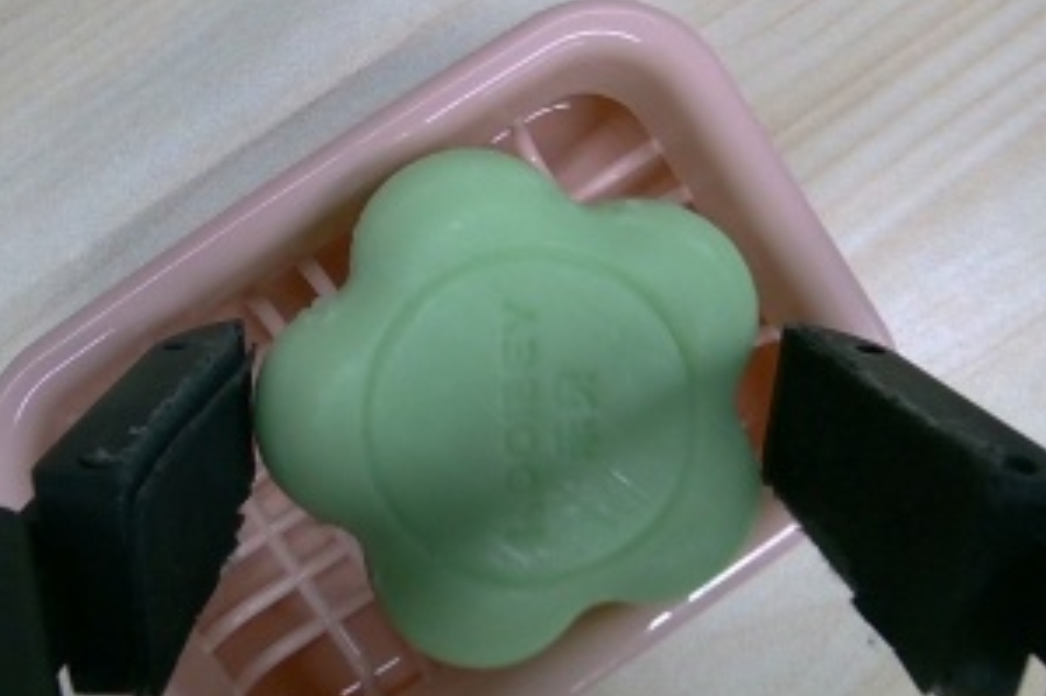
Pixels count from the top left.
how wide would u say the pale green flower-shaped soap is
Reply in plain English.
Answer:
About 5.7 cm across.
Could you estimate how far the pink plastic slatted soap dish is from the camera? Reply in plain English.
Answer:
Around 11.5 cm.
The pale green flower-shaped soap near 498,417 to the pink plastic slatted soap dish near 596,92, how far? Reply in plain English.
Answer:
Roughly 5.6 cm in a straight line.
